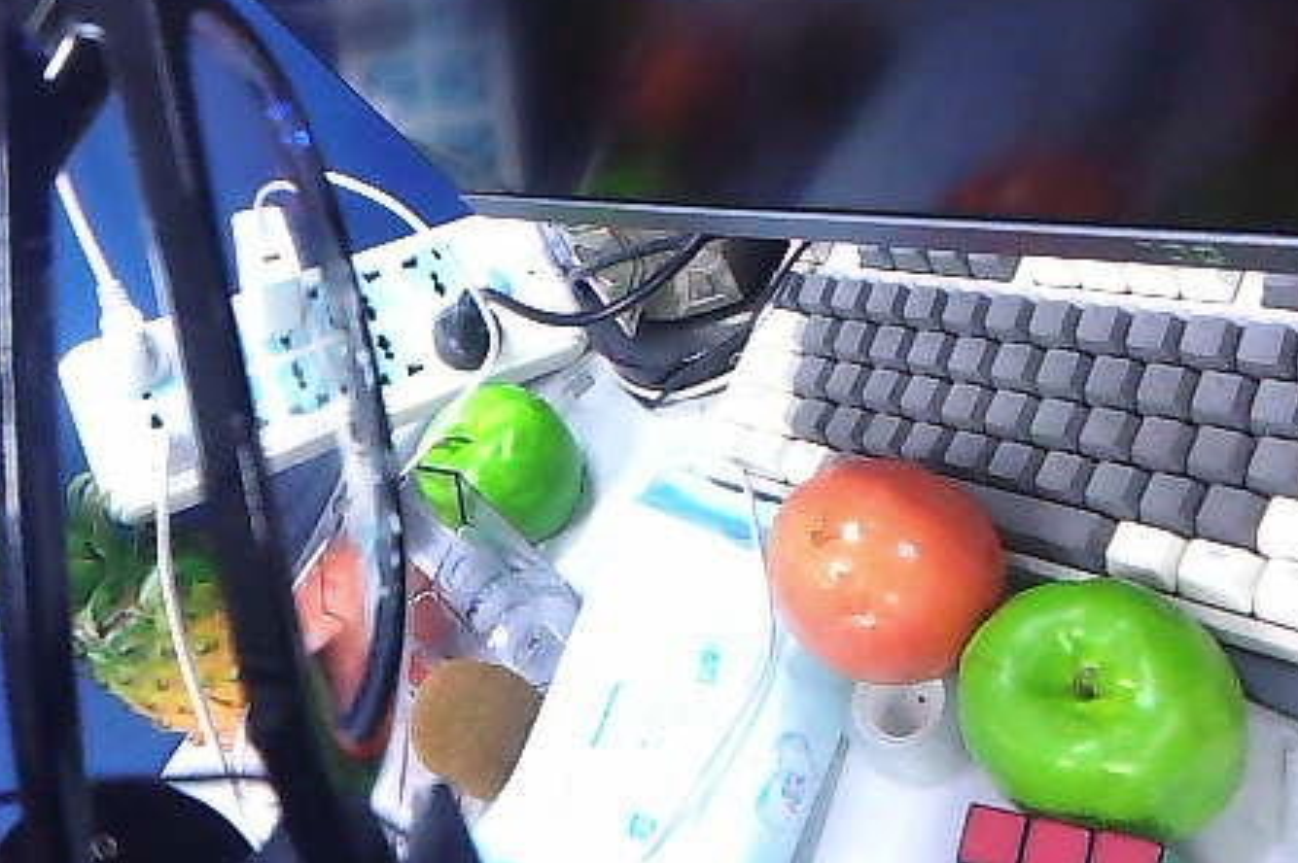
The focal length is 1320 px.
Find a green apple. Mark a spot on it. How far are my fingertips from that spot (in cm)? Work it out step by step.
Where the fingertips would meet: at (371, 794), depth ≈ 9.6 cm
Green apple: at (1104, 712), depth ≈ 38.6 cm
Forward = object depth - fingertip depth = 38.6 - 9.6 = 29.0 cm
Right of the fingertips ≈ 18.5 cm
Down from the fingertips ≈ 8.9 cm
Distance = sqrt(forward^2 + right^2 + down^2) = sqrt(29.0^2 + 18.5^2 + 8.9^2) = 35.5 cm
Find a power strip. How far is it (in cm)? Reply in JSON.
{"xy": [138, 430], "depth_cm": 67.4}
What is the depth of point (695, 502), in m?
0.573
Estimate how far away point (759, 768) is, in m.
0.476
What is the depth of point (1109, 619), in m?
0.398
